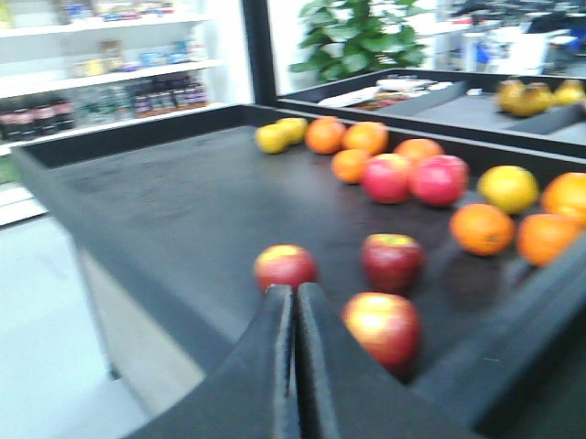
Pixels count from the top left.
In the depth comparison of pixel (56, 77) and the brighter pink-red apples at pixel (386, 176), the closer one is the brighter pink-red apples at pixel (386, 176).
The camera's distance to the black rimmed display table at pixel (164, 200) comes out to 95.1 centimeters.
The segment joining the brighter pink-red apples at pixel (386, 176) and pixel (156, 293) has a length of 46.0 centimeters.
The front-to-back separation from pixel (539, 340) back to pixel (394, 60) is 249.5 centimeters.
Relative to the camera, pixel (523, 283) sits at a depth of 59.8 centimeters.
